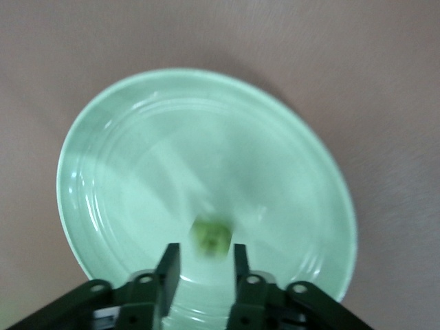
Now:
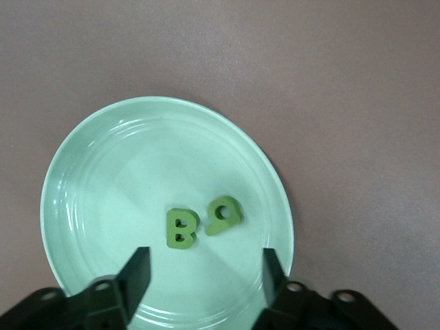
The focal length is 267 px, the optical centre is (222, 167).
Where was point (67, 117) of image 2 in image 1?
[84, 75]
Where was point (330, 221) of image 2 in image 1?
[394, 248]
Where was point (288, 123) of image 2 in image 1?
[373, 126]
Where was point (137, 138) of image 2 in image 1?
[171, 116]
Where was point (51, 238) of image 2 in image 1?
[69, 216]
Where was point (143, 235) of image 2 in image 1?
[169, 224]
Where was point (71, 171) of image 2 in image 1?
[90, 146]
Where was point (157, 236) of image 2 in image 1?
[186, 228]
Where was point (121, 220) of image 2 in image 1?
[146, 204]
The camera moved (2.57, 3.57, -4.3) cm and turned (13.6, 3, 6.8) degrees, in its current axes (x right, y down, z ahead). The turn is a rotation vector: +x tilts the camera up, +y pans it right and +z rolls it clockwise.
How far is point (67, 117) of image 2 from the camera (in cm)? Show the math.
In image 1: (84, 75)
Lens distortion: small
Without the rotation = (84, 75) rotated by (-13.6, -3, -6.8) degrees = (66, 157)
Shift in y = 157 − 117 = 40 px
Pixels from centre = 157 − 167 = -10 px
Depth = (focal length × move down − pixels from centre × move ahead) ÷ shift = (267 × 3.57 − (-10) × (-4.3)) ÷ 40 = (953.19 − 43) ÷ 40 = 910.19 ÷ 40 = 22.8 cm
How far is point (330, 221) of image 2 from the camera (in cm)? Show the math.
In image 1: (394, 248)
Lens distortion: small
Without the rotation = (394, 248) rotated by (-13.6, -3, -6.8) degrees = (403, 297)
Shift in y = 297 − 221 = 76 px
Pixels from centre = 297 − 167 = 130 px
Depth = (focal length × move down − pixels from centre × move ahead) ÷ shift = (267 × 3.57 − 130 × (-4.3)) ÷ 76 = (953.19 − (-559)) ÷ 76 = 1512.19 ÷ 76 = 19.9 cm
